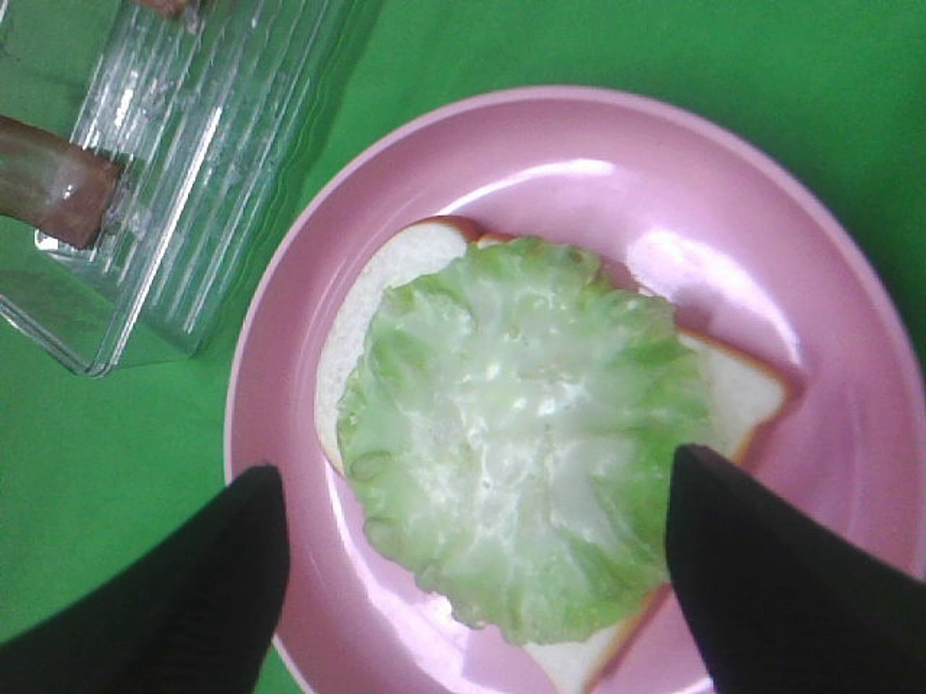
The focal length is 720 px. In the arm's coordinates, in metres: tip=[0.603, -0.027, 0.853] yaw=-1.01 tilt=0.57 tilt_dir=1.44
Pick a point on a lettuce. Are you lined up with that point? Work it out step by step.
Lettuce: at (527, 430)
Going straight down, the gripper lands at: (602, 429)
Gap right in the picture ≈ -0.022 m
Gap up in the picture ≈ -0.001 m
Picture right, in the arm's axes = (cos(yaw), sin(yaw)) = (cos(-1.01), sin(-1.01)) = (0.532, -0.847)
Picture up, in the arm's axes = (-sin(yaw), cos(yaw)) = (0.847, 0.532)
Move = gap right × picture right + gap up × picture up = -0.022 × (0.532, -0.847) + (-0.001) × (0.847, 0.532) = (-0.013, 0.018) m
Target = tip + move = (0.603, -0.027) + (-0.013, 0.018) = (0.590, -0.009) m
Length of the move = √((-0.013)² + 0.018²) = 0.022 m
Lined up (within 0.02 m)? 0.022 ≥ 0.02, so no
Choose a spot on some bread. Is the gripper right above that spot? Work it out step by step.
Bread: at (722, 388)
Going straight down, the gripper lands at: (602, 429)
Gap right in the picture ≈ 0.032 m
Gap up in the picture ≈ 0.013 m
Picture right, in the arm's axes = (cos(yaw), sin(yaw)) = (cos(-1.01), sin(-1.01)) = (0.532, -0.847)
Picture up, in the arm's axes = (-sin(yaw), cos(yaw)) = (0.847, 0.532)
Move = gap right × picture right + gap up × picture up = 0.032 × (0.532, -0.847) + 0.013 × (0.847, 0.532) = (0.028, -0.020) m
Target = tip + move = (0.603, -0.027) + (0.028, -0.020) = (0.631, -0.047) m
Length of the move = √(0.028² + (-0.020)²) = 0.034 m
Lined up (within 0.02 m)? 0.034 ≥ 0.02, so no
